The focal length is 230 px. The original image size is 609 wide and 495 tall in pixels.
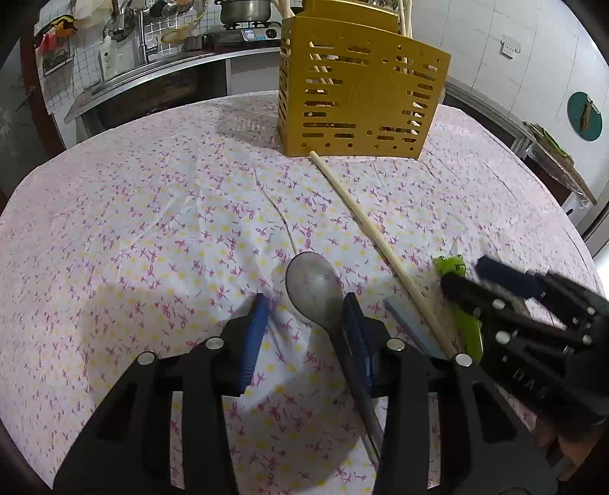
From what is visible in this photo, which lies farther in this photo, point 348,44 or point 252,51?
point 252,51

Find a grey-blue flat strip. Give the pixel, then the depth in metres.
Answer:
[406,323], 0.120 metres

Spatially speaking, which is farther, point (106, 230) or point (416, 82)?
point (416, 82)

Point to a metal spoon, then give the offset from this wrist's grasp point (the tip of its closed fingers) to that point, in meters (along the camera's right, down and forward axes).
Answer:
[314, 289], offset (0.005, -0.010, -0.010)

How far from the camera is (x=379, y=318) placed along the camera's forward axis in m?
0.122

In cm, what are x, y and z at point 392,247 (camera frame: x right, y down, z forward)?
(6.1, 0.3, 15.3)

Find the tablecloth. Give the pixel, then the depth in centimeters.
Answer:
(152, 229), 14.4 centimeters

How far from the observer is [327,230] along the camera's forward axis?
157 mm

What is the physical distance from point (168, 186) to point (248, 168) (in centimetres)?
7.1

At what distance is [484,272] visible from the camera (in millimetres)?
139

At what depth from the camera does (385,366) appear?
6.9cm

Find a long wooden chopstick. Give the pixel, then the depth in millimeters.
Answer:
[365, 224], 161 millimeters

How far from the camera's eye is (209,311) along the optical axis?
11.6 cm

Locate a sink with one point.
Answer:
[151,69]

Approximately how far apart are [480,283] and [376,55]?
0.198 metres

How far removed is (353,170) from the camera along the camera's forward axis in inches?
7.92

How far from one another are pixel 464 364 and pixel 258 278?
0.363 ft

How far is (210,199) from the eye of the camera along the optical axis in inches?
6.46

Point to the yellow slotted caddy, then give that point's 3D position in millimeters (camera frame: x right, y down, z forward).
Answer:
(362, 94), at (50, -127, 168)

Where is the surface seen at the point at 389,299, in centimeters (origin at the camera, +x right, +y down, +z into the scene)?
(5.0, 3.3, 12.9)

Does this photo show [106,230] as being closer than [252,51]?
Yes

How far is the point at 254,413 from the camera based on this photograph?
0.088m

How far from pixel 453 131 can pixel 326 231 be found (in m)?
0.336
